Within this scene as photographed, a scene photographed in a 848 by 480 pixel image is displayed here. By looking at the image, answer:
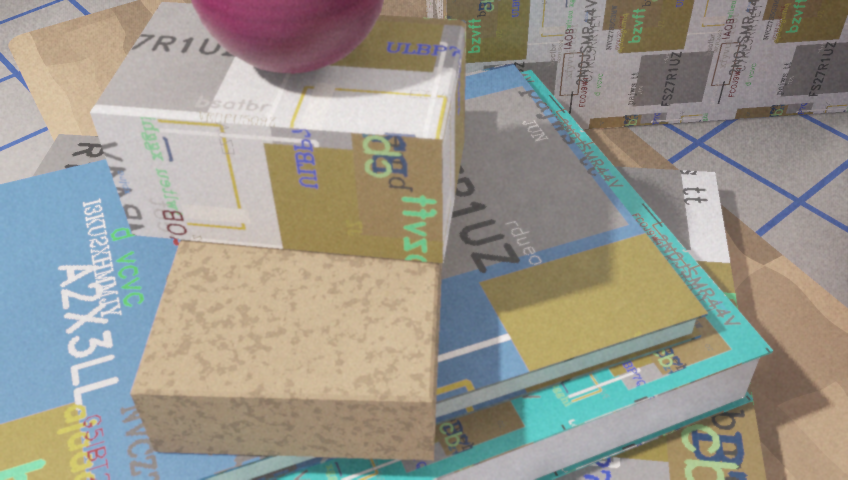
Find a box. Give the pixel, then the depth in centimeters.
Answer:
(290, 140), 19.6 centimeters

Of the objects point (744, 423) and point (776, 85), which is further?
point (776, 85)

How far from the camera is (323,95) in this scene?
7.88 inches

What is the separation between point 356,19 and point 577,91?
18.1 cm

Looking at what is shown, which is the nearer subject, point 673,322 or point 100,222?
point 673,322

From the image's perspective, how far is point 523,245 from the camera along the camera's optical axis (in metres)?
0.26

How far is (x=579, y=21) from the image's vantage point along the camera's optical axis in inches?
12.99

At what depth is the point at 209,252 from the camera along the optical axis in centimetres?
22.2

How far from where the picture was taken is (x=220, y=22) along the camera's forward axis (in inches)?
7.26

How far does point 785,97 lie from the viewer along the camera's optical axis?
0.36 meters

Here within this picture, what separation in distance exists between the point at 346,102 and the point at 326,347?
5.4 cm

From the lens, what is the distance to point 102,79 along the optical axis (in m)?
0.40

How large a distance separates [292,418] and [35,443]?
6.5 cm

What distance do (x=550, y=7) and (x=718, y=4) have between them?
0.06 m

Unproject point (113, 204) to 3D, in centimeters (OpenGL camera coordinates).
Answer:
(-9.2, 1.1, -27.1)

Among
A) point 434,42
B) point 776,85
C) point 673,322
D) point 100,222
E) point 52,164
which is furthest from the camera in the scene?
point 776,85

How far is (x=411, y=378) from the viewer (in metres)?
0.20

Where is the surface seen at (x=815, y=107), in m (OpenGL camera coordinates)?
(0.157, 0.053, -0.368)
